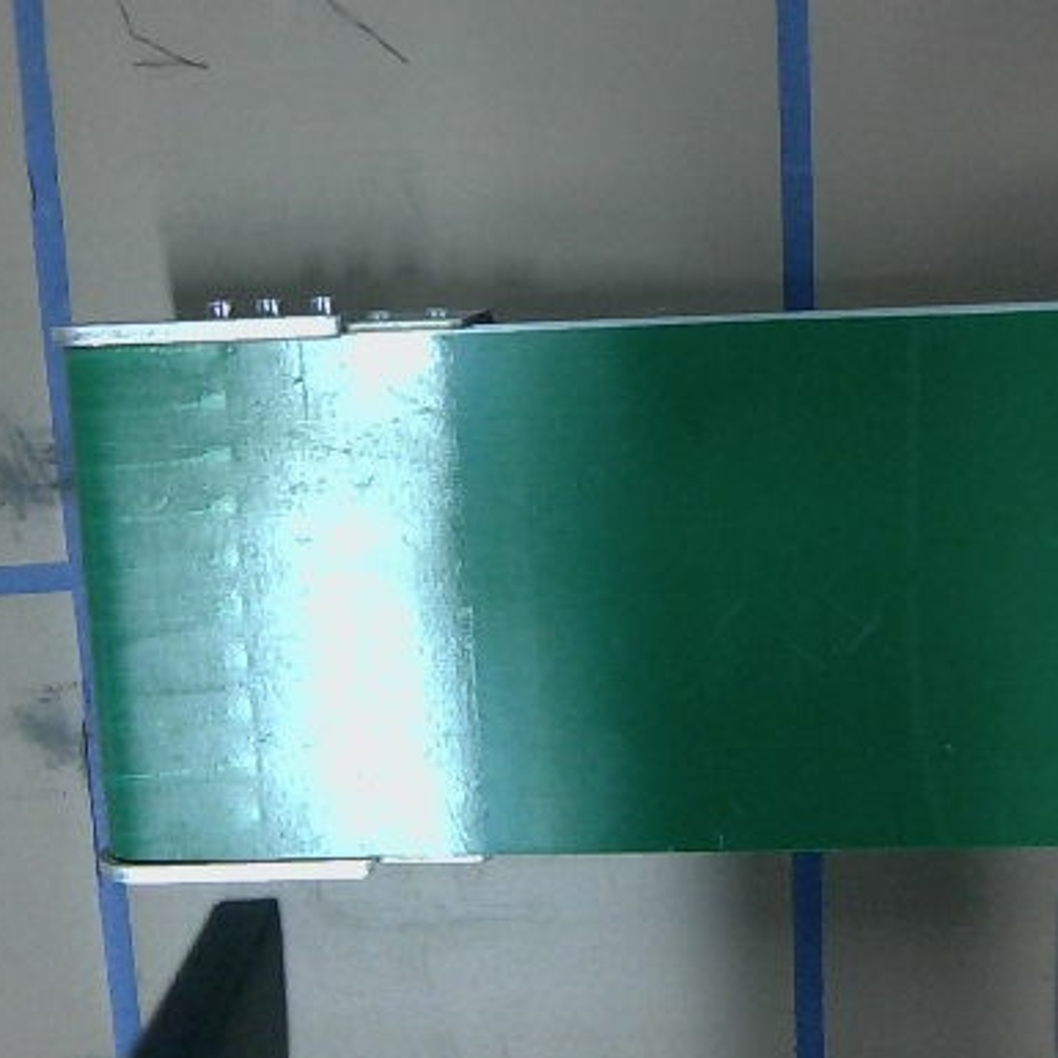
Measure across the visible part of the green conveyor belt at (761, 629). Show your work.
True size ≈ 14.8 cm
Endpoints: (750, 320), (769, 848)
Size in the image = √((769 - 750)² + (848 - 320)²) = 528 px
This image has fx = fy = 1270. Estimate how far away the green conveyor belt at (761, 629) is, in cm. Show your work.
Distance from the camera = focal length × true size / size in the image = 1270 × 14.8 / 528 = 35.6 cm
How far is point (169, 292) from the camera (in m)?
0.419
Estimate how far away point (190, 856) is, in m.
0.365
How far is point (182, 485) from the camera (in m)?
0.356
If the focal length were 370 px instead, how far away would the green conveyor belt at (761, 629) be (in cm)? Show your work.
Distance from the camera = focal length × true size / size in the image = 370 × 14.8 / 528 = 10.4 cm
